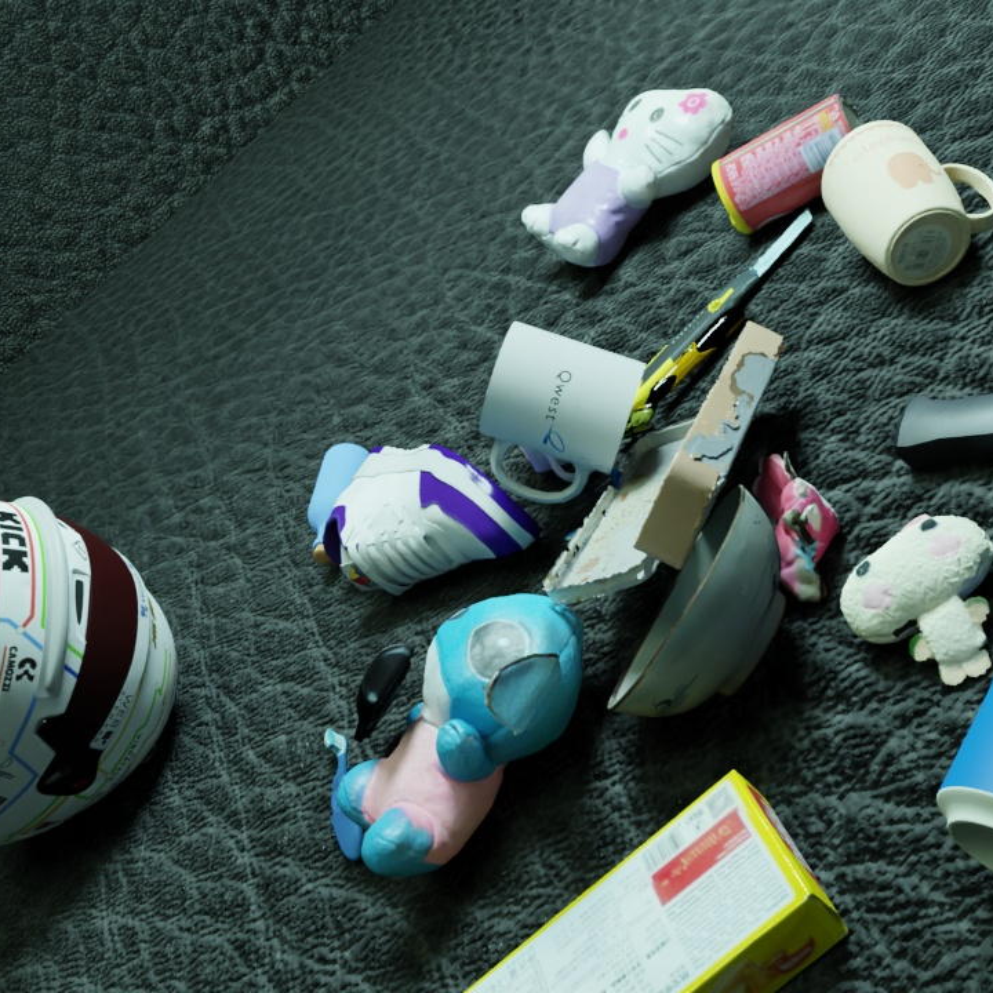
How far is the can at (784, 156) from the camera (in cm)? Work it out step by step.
Opposite edges: (720, 200), (859, 121)
True span parallel to the image plane: about 13.2 cm
Span in pixels = sqrt((859 - 720)^2 + (200 - 121)^2) = 160 px
Focal length: about 1270 px
Depth = focal length * true span / span in pixels = 1270 * 13.2 / 160 = 104.8 cm
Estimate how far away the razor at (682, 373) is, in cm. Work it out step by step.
Opposite edges: (740, 311), (623, 437)
True span parallel to the image plane: about 13.2 cm
Span in pixels = sqrt((740 - 623)^2 + (437 - 311)^2) = 172 px
Depth = focal length * true span / span in pixels = 1270 * 13.2 / 172 = 97.5 cm
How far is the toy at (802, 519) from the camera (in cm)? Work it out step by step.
Opposite edges: (773, 453), (817, 602)
True span parallel to the image plane: about 9.3 cm
Span in pixels = sqrt((817 - 773)^2 + (602 - 453)^2) = 155 px
Depth = focal length * true span / span in pixels = 1270 * 9.3 / 155 = 76.2 cm
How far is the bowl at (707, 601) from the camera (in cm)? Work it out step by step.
Opposite edges: (750, 494), (631, 715)
True span parallel to the image plane: about 14.2 cm
Span in pixels = sqrt((750 - 631)^2 + (715 - 494)^2) = 251 px
Depth = focal length * true span / span in pixels = 1270 * 14.2 / 251 = 71.8 cm
